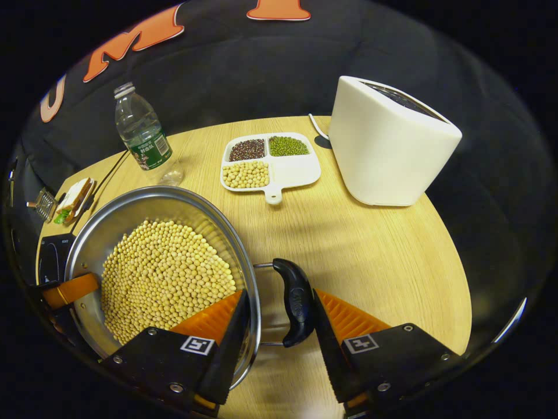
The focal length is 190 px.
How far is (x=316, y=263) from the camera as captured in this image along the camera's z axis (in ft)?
0.685

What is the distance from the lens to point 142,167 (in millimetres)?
241

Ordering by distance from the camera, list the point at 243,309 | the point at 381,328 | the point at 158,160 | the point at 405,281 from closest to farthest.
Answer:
the point at 381,328
the point at 243,309
the point at 405,281
the point at 158,160

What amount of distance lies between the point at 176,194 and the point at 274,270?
14.0 cm

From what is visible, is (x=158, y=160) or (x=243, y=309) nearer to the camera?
(x=243, y=309)

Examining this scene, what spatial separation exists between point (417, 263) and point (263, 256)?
0.208 m

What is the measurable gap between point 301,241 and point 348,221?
0.241 feet

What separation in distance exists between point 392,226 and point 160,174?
37.0 centimetres

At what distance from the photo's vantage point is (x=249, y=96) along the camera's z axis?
1.503ft

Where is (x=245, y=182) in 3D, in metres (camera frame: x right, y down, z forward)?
(-0.049, -0.047, 0.283)

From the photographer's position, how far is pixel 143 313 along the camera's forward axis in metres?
0.138

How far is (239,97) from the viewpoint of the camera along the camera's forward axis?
45.7 centimetres

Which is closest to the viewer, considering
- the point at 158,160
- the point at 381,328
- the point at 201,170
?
the point at 381,328

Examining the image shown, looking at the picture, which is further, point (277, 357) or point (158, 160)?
point (158, 160)

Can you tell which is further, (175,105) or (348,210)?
(175,105)

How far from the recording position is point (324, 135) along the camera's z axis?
0.374 meters

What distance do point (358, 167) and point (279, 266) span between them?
17.9 cm

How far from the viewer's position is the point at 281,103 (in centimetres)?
49.0

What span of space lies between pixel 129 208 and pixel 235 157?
0.203 meters

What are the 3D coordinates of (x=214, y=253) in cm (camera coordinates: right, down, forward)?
(-6.8, 5.2, 19.1)

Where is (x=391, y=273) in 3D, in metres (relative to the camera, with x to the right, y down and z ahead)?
(0.141, 0.085, 0.195)

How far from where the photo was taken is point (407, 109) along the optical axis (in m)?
0.140

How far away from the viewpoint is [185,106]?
1.461 feet
